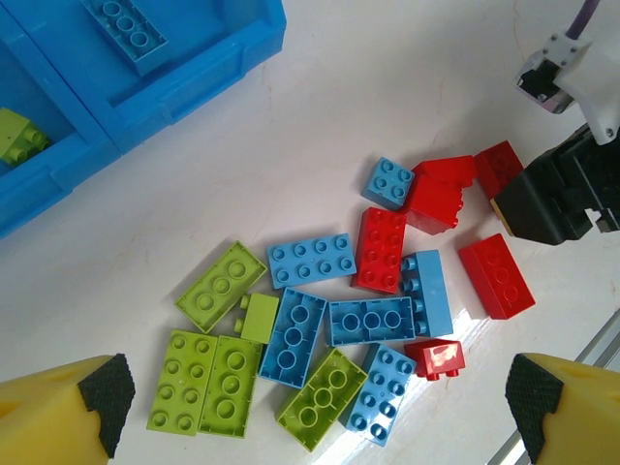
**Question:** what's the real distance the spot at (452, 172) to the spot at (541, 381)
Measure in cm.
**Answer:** 25.2 centimeters

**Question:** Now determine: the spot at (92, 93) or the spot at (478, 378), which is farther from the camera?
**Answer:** the spot at (478, 378)

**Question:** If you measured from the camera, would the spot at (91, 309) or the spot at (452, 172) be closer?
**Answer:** the spot at (91, 309)

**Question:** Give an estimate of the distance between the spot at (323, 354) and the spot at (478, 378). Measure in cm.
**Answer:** 13.4 centimeters

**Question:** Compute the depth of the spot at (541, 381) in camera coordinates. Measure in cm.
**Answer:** 8.0 centimeters

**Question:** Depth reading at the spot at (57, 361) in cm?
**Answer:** 25.5 centimeters

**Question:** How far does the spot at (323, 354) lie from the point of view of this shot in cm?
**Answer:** 27.8 centimeters

